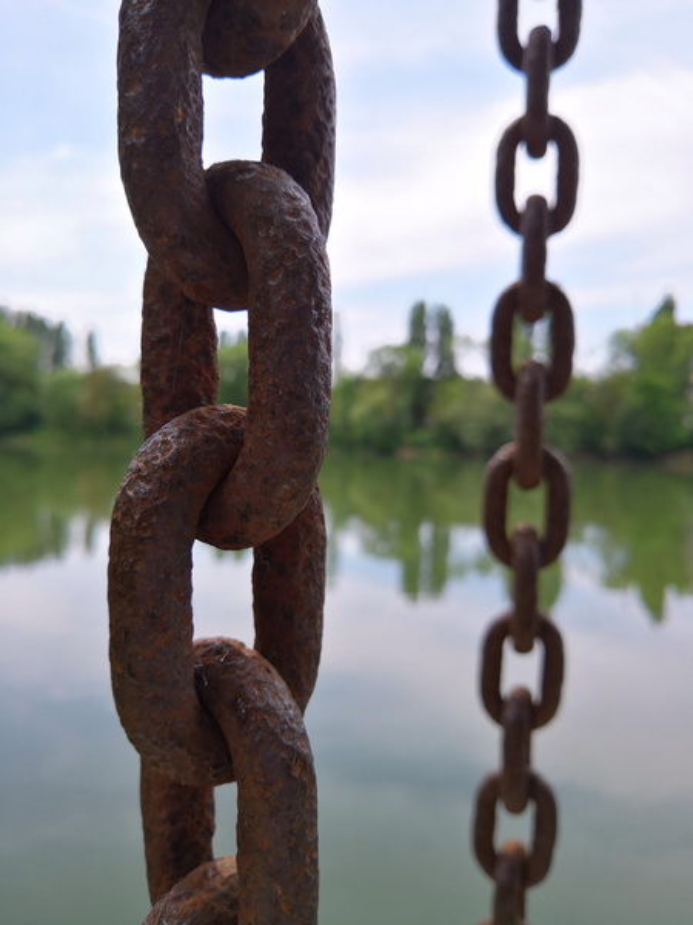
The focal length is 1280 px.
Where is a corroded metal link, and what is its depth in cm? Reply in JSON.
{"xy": [274, 355], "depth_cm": 17.8}
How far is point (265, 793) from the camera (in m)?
0.181
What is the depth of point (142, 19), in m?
0.179
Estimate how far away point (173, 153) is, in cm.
18.0
